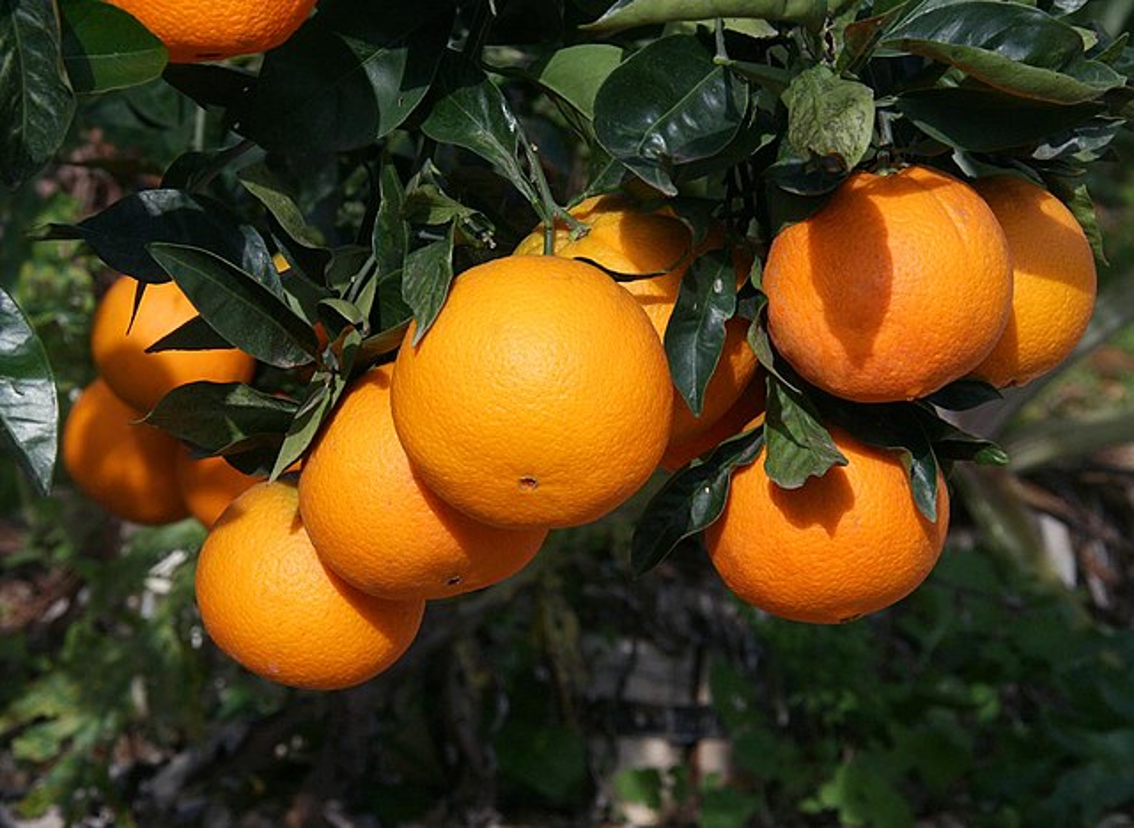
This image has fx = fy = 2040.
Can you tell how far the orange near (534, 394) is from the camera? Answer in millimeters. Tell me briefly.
Close to 594 mm.
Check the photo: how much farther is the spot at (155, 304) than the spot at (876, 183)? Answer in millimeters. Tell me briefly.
175 mm farther.
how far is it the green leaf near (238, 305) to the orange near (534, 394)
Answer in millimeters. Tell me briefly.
Just about 110 mm.
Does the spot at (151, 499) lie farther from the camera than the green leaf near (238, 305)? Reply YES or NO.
YES
